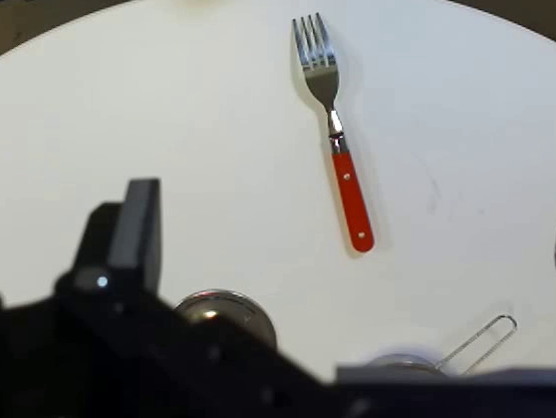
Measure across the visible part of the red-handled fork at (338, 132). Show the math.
Actual span ≈ 18.9 cm
Edges: (305, 17), (371, 248)
Apparent span = √((371 − 305)² + (248 − 17)²) = 240 px
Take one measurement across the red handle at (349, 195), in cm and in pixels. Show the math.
Actual span ≈ 8.5 cm
Edges: (338, 152), (365, 251)
Apparent span = √((365 − 338)² + (251 − 152)²) = 103 px
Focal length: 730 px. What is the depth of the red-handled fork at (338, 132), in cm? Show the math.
Depth = focal length × actual span ÷ apparent span = 730 × 18.9 ÷ 240 = 57.5 cm
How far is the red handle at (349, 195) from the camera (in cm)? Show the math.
Depth = focal length × actual span ÷ apparent span = 730 × 8.5 ÷ 103 = 60.2 cm
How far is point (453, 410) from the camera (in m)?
0.092
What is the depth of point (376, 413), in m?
0.080
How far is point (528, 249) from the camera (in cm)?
59.0
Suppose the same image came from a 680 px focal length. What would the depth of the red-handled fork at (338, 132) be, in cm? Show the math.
Depth = focal length × actual span ÷ apparent span = 680 × 18.9 ÷ 240 = 53.5 cm
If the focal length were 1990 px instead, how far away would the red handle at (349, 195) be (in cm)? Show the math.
Depth = focal length × actual span ÷ apparent span = 1990 × 8.5 ÷ 103 = 164.2 cm
